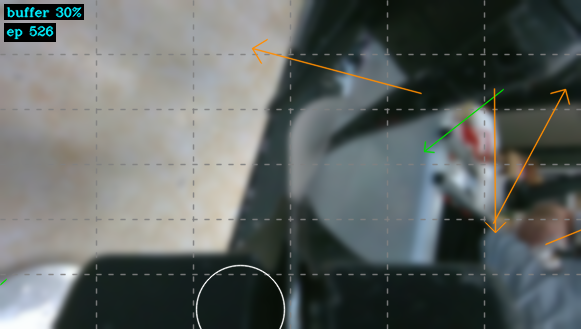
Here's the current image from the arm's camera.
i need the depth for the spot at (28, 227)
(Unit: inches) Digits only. 8.7
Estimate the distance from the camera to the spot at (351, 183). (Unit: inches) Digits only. 19.7
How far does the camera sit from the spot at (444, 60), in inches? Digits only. 4.3
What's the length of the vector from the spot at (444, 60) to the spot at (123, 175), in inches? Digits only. 10.5
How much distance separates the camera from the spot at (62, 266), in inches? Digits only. 9.1
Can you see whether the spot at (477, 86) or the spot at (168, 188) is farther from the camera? spot at (168, 188)
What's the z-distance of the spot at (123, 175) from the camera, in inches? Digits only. 10.4
